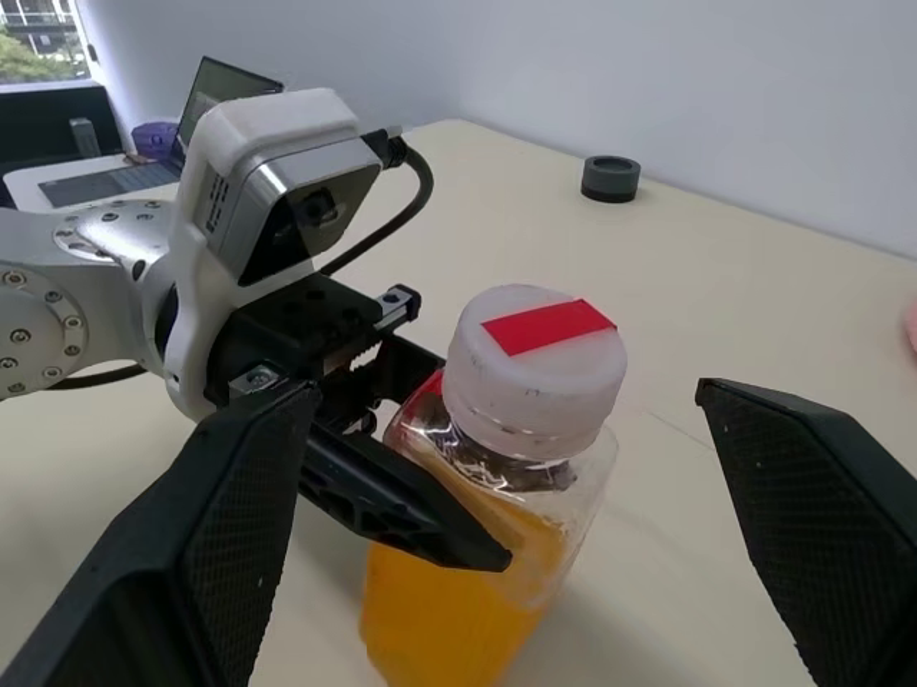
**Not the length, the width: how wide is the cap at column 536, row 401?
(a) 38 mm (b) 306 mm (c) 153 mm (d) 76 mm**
a

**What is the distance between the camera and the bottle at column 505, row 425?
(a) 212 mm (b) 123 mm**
b

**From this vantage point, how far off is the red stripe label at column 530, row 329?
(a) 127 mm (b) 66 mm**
a

